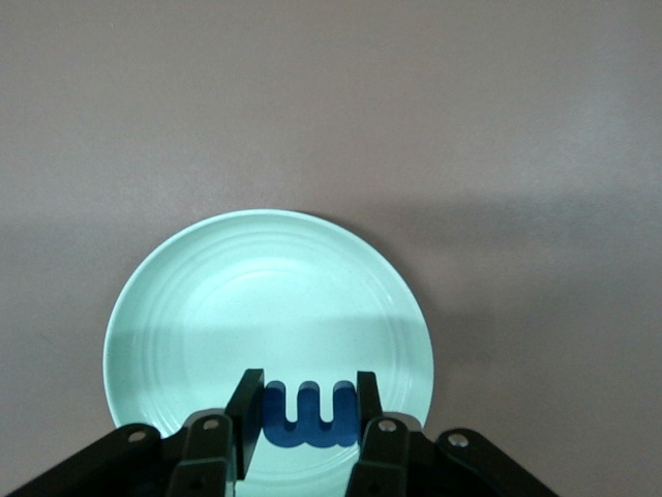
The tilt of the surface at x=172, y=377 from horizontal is 14°.
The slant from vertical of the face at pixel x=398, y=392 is 52°.
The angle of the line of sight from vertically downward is 5°.
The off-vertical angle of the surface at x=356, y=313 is 83°.
